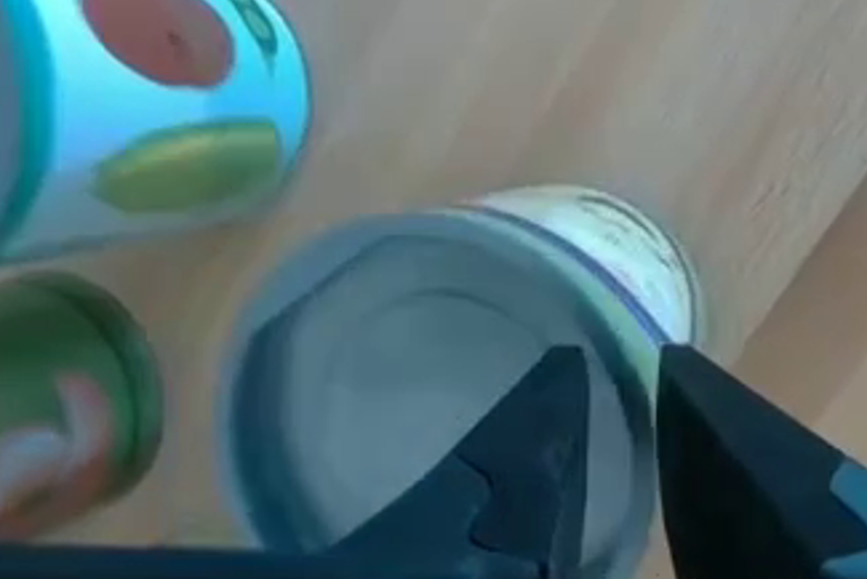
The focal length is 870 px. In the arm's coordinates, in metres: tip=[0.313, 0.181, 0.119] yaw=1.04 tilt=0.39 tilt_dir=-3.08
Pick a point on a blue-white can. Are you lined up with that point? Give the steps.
Blue-white can: pixel (28, 76)
Spot straight below the gripper: (657, 327)
Offset right in the image ≈ -0.091 m
Offset up in the image ≈ 0.043 m
Image right, in the arm's axes = (cos(yaw), sin(yaw)) = (cos(1.04), sin(1.04)) = (0.506, 0.862)
Image up, in the arm's axes = (-sin(yaw), cos(yaw)) = (-0.862, 0.506)
Move = offset right · image right + offset up · image up = -0.091 · (0.506, 0.862) + 0.043 · (-0.862, 0.506) = (-0.083, -0.057) m
Goal = tip + move = (0.313, 0.181) + (-0.083, -0.057) = (0.230, 0.124) m
Distance to move = √((-0.083)² + (-0.057)²) = 0.101 m
Lined up (within 0.02 m)? 0.101 ≥ 0.02, so no
